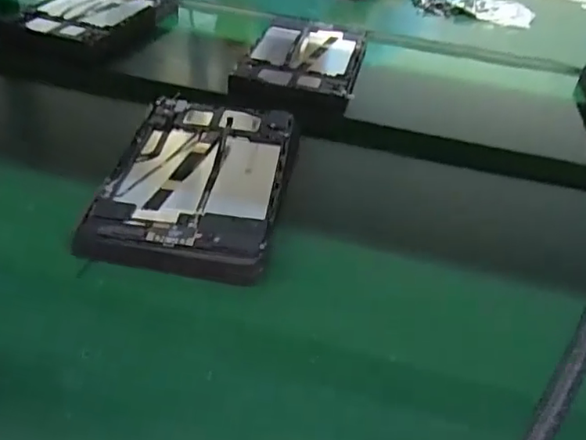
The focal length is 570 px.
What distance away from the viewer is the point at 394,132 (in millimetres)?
730

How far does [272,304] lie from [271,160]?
166mm

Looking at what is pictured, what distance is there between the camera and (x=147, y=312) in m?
0.422

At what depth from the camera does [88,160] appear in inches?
26.21

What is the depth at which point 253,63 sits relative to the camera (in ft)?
2.459

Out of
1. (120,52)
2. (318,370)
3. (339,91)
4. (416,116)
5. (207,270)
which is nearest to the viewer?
(318,370)

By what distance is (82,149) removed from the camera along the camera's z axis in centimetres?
66.5

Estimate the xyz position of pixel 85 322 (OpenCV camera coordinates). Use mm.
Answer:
(-147, 73, 407)

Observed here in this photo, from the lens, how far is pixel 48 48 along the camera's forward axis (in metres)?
0.740

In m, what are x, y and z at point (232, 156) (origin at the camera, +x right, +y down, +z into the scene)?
(-0.059, -0.062, 0.558)

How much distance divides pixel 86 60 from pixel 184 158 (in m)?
0.278

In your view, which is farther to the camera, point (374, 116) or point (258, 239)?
point (374, 116)

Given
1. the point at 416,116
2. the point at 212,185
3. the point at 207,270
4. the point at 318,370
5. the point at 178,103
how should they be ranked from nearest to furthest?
the point at 318,370, the point at 207,270, the point at 212,185, the point at 178,103, the point at 416,116

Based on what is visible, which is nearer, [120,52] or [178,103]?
[178,103]

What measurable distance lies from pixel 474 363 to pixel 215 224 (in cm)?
22.9

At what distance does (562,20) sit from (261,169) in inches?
32.50

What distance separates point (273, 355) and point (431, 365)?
0.380 feet

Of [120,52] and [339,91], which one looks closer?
[339,91]

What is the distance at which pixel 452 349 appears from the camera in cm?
44.4

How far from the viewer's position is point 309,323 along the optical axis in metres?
0.437

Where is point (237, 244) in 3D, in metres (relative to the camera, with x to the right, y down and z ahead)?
(-0.044, 0.020, 0.455)

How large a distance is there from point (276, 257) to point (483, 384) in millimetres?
187

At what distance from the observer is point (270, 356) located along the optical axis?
41.1 centimetres
